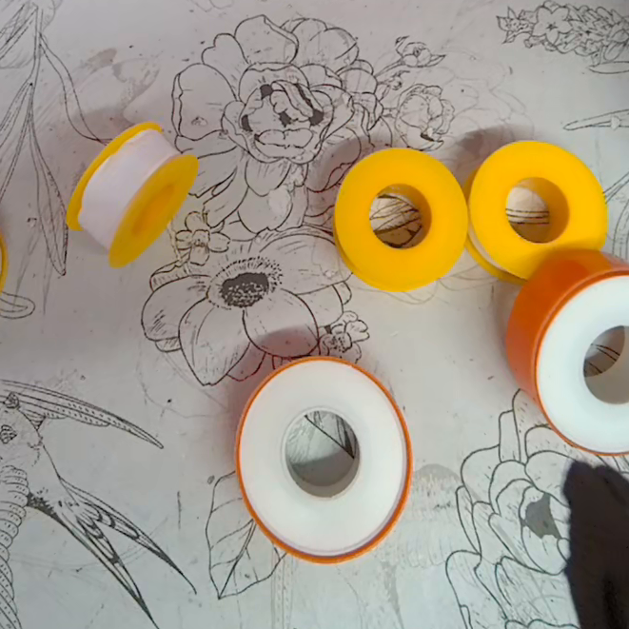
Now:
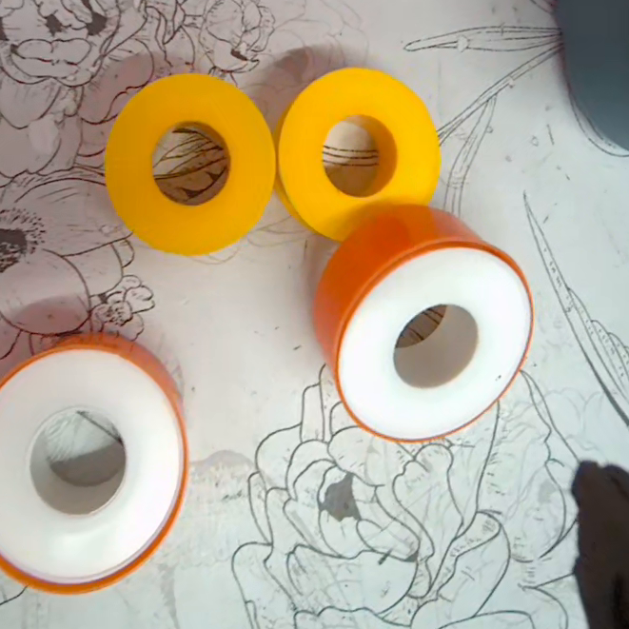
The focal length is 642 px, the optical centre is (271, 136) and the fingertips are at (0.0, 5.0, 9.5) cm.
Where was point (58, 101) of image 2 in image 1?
[289, 175]
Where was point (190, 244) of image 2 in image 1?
[402, 281]
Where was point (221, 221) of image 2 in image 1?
[426, 262]
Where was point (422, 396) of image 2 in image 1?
[613, 410]
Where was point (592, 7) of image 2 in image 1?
out of view
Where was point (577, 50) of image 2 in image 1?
out of view
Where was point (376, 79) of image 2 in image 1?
[545, 149]
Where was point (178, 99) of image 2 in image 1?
[387, 168]
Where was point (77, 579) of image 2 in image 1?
[325, 552]
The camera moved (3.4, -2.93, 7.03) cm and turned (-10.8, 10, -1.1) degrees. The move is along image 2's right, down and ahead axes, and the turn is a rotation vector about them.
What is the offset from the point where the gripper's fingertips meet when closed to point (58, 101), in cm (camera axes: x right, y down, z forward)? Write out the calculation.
Same point in image 1: (289, 175)
Lens distortion: small
With the camera's turn undone = (289, 175) rotated by (10.8, -10, 1.1) degrees = (176, 52)
Parallax in x = 176 − 58 = 118 px
Pixels from centre = 176 − 271 = -95 px
Depth = (focal length × move right − pixels from centre × move ahead) ÷ parallax = (642 × 3.4 − (-95) × 7.03) ÷ 118 = (2182.8 − (-667.85)) ÷ 118 = 2850.65 ÷ 118 = 24.2 cm
Right of the camera = (x − centre x) × depth ÷ focal length = (58 − 271) × 24.2 ÷ 642 = -8.0 cm
Down from the camera = (y − centre y) × depth ÷ focal length = (101 − 136) × 24.2 ÷ 642 = -1.3 cm
From the fingertips = (right, down, depth) − fingertips = (-8.0, -1.3, 24.2) − (0.0, 5.0, 9.5) = (-8.0, -6.3, 14.7) cm
Would the fingertips close on that exact spot? no
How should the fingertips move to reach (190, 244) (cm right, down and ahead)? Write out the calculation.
Same point in image 1: (402, 281)
Lens distortion: small
With the camera's turn undone = (402, 281) rotated by (10.8, -10, 1.1) degrees = (285, 157)
Parallax in x = 285 − 190 = 95 px
Pixels from centre = 285 − 271 = 14 px
Depth = (focal length × move right − pixels from centre × move ahead) ÷ parallax = (642 × 3.4 − 14 × 7.03) ÷ 95 = (2182.8 − 98.42) ÷ 95 = 2084.38 ÷ 95 = 21.9 cm
Right of the camera ≈ -2.8 cm
Down from the camera ≈ 3.4 cm
From the fingertips = (right, down, depth) − fingertips = (-2.8, 3.4, 21.9) − (0.0, 5.0, 9.5) = (-2.8, -1.6, 12.4) cm
Would the fingertips close on that exact spot? no
